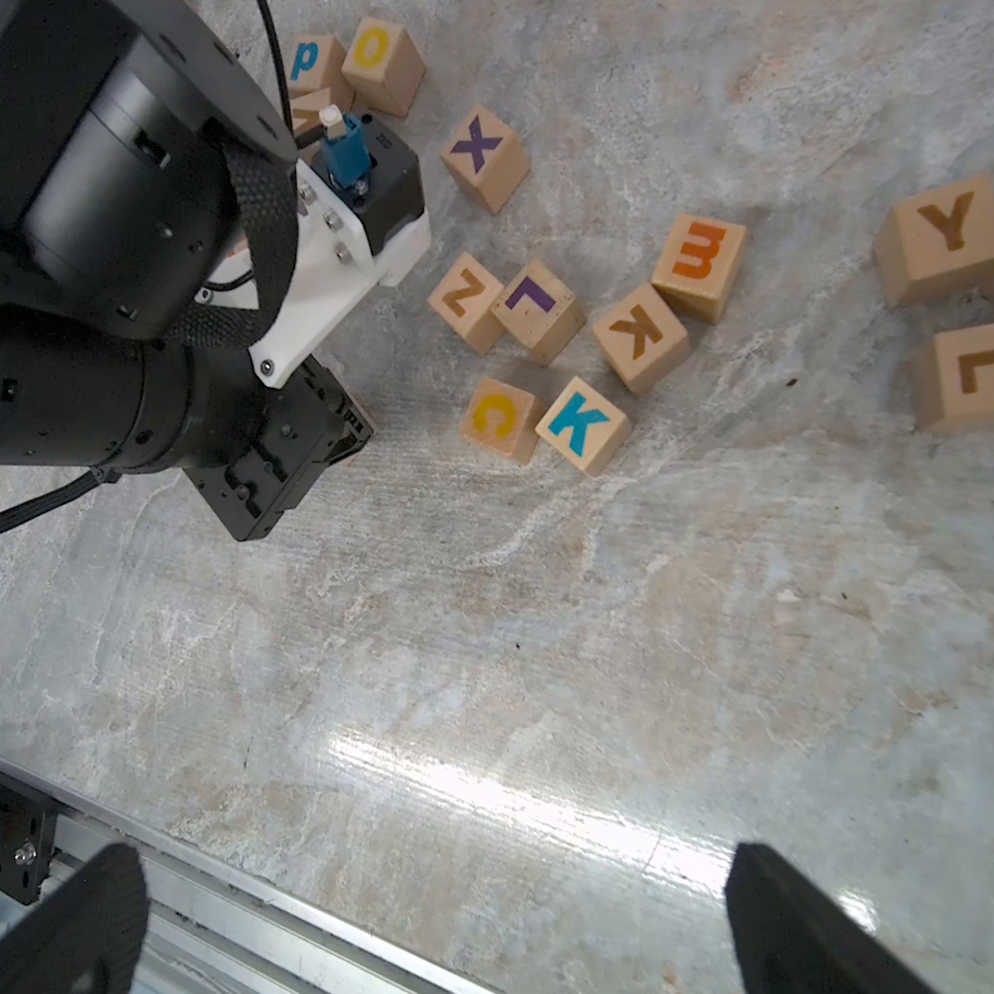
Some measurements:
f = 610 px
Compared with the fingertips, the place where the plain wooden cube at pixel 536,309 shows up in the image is higher.
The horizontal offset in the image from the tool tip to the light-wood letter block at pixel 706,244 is 11 centimetres right.
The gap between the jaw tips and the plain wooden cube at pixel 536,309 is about 24 centimetres.
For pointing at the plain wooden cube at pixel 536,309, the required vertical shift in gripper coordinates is up.
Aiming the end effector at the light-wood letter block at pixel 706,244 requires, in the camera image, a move up.
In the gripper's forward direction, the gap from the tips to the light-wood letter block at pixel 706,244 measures 22 centimetres.
